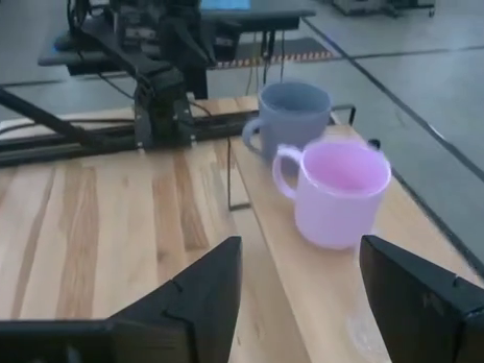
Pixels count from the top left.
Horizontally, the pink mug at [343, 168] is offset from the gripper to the right.
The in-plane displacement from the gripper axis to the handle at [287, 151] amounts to 0.8 cm right and 3.2 cm down.
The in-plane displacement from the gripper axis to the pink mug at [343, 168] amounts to 6.7 cm right and 4.9 cm down.
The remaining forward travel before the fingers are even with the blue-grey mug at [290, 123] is 28.6 cm.
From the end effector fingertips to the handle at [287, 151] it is 25.0 cm.
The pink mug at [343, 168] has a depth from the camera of 35.7 cm.
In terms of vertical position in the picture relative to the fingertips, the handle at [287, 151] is further up.
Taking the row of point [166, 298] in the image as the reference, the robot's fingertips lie above it.
